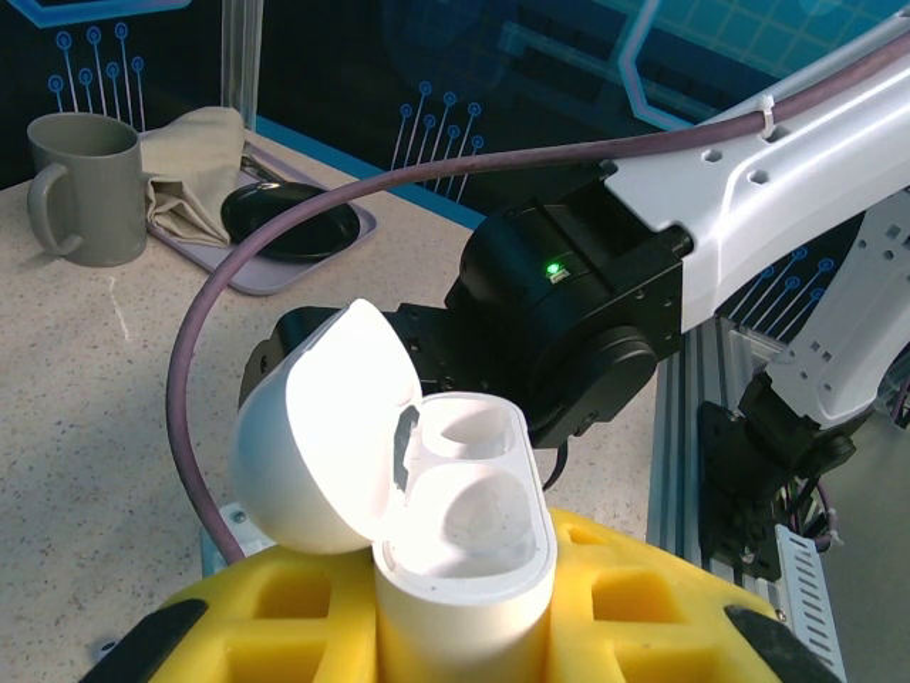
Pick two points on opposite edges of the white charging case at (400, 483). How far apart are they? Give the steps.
Physical span ≈ 5.0 cm
Edge pixels: (292, 352), (542, 653)
Span in the image = √((542 − 292)² + (653 − 352)²) = 391 px
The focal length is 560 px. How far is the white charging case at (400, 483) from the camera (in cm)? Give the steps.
Depth = focal length × physical span / span in the image = 560 × 5.0 / 391 = 7.2 cm
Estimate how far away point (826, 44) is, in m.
0.580
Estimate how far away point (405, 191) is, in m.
0.814
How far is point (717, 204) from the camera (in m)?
0.190
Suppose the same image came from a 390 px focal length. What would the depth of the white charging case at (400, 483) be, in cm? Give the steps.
Depth = focal length × physical span / span in the image = 390 × 5.0 / 391 = 5.0 cm
